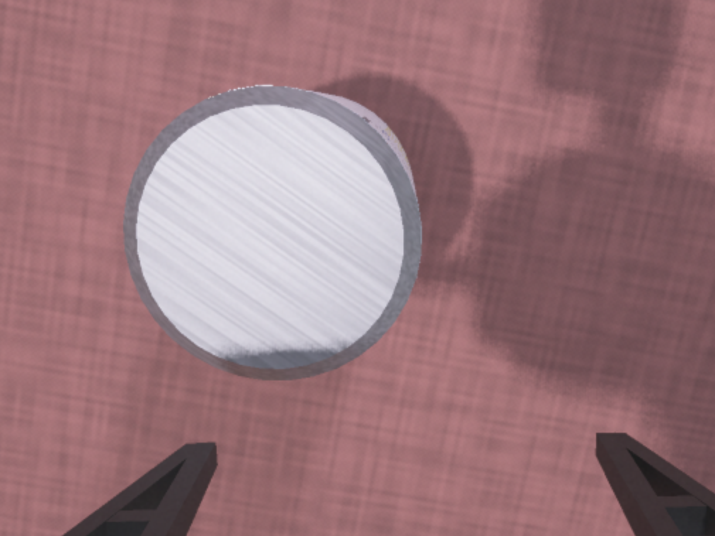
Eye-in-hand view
how far ahead of the gripper tips is the point at x=203, y=200 along its axis
I need it in centimeters. Tell me briefly. 5.8 centimetres in the pointing direction.
nearest to the jaws — the can at x=273, y=231 or the point at x=30, y=68? Tell me briefly. The can at x=273, y=231 sits closer.
The point at x=203, y=200 sideways from the fingers: how far? I need it in centimeters. Tell me briefly. Roughly 4.3 centimetres to the left for the point at x=203, y=200.
What up/down adjustment of the end effector, in its own frame, centers it on the point at x=203, y=200? I need it in centimeters. Tell me briefly. Should be 3.4 centimetres up.
